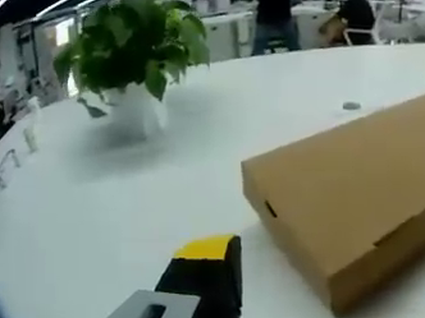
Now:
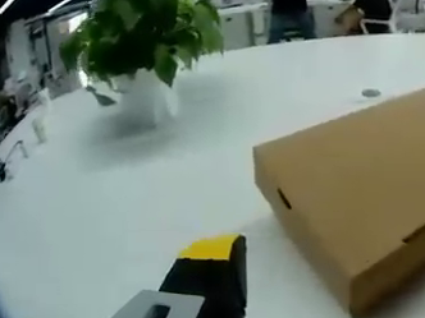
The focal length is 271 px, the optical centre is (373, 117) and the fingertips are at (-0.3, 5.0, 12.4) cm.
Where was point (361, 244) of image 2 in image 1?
[341, 249]
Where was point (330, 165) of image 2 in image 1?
[312, 178]
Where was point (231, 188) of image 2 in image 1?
[219, 199]
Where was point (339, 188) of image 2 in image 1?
[320, 199]
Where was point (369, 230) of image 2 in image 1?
[349, 236]
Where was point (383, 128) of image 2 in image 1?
[363, 141]
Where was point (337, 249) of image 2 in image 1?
[319, 254]
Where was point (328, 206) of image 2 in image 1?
[310, 215]
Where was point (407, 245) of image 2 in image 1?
[378, 249]
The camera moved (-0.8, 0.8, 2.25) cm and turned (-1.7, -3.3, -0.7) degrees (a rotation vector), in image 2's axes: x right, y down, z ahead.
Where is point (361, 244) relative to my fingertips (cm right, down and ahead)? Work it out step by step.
Same point in image 1: (341, 249)
Lens distortion: too large to triangulate
Depth: about 14.6 cm
Right of the camera: about -0.7 cm
Down from the camera: about 7.4 cm
From the fingertips = (right, down, depth) - fingertips = (-0.7, 7.4, 14.6) - (-0.3, 5.0, 12.4) = (-0.4, 2.4, 2.2) cm
Between the fingers? no
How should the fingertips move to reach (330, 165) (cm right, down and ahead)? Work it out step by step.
Same point in image 1: (312, 178)
Lens distortion: small
With the camera's turn undone = (312, 178) rotated by (1.7, 3.3, 0.7) degrees = (328, 168)
Disparity in y = 168 - 165 = 3 px, too small to triangulate
Depth: about 21.0 cm
Right of the camera = (x - centre x) * depth / focal length = (330 - 373) * 21.0 / 271 = -3.3 cm
Down from the camera = (y - centre y) * depth / focal length = (165 - 117) * 21.0 / 271 = 3.7 cm
From the fingertips = (right, down, depth) - fingertips = (-3.3, 3.7, 21.0) - (-0.3, 5.0, 12.4) = (-3.0, -1.3, 8.6) cm
Between the fingers? no
